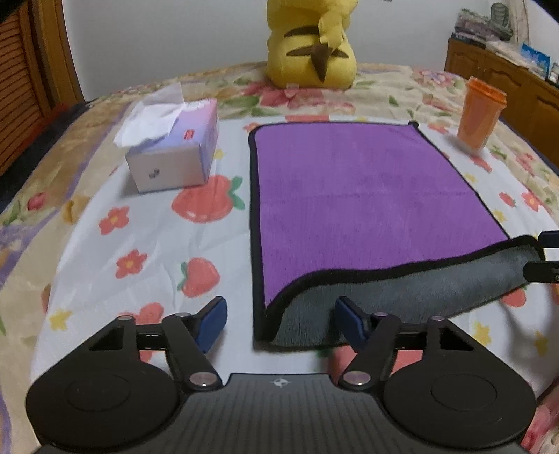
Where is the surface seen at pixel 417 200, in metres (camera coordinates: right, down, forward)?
(0.151, -0.046, 0.261)

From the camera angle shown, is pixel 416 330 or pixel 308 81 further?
pixel 308 81

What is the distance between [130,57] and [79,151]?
1.313 metres

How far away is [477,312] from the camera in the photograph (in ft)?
0.572

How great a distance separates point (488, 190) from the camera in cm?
29.1

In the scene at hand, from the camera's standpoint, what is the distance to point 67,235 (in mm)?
246

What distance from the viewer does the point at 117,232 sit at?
0.238 m

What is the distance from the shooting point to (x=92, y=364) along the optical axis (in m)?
0.054

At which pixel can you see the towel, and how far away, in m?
[349, 195], 0.264 m

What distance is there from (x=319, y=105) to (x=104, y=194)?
44.5 centimetres

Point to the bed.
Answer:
(104, 251)

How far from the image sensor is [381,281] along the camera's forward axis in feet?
0.591

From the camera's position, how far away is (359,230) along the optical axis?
0.231 meters

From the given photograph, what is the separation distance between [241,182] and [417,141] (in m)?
0.291

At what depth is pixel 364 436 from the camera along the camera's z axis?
0.130 ft

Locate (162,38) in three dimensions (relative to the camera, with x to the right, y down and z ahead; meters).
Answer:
(-0.711, -1.207, 1.061)

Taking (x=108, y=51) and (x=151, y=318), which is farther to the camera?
(x=108, y=51)

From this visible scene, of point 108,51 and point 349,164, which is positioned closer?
point 349,164

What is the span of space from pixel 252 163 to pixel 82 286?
0.772 feet
